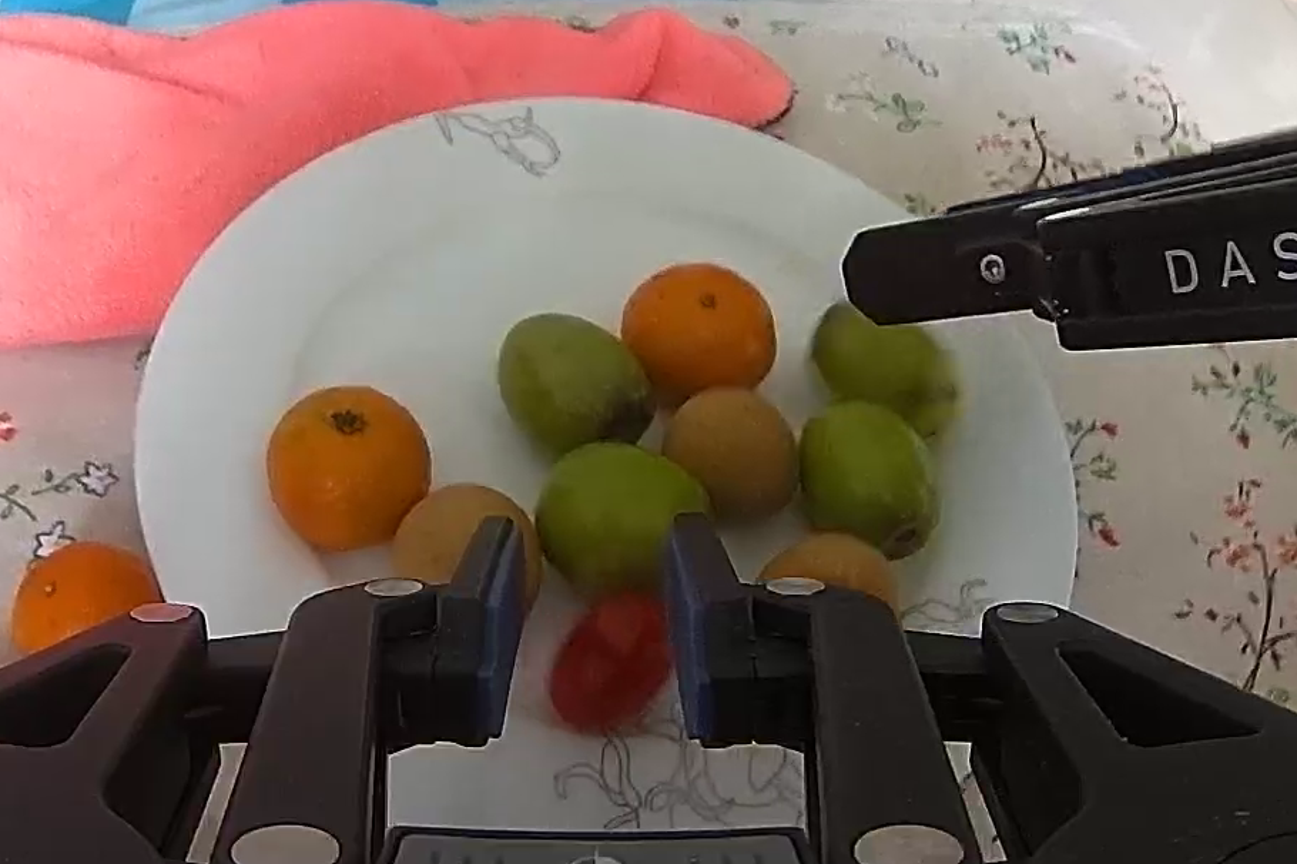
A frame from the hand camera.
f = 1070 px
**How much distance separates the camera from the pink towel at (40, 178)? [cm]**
23.8 cm

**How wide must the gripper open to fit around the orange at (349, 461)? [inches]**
1.2 in

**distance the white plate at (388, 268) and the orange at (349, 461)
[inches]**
2.9 in

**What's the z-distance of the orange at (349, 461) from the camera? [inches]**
7.5 in

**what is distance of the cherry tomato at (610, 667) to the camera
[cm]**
17.9 cm

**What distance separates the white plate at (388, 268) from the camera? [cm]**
25.4 cm

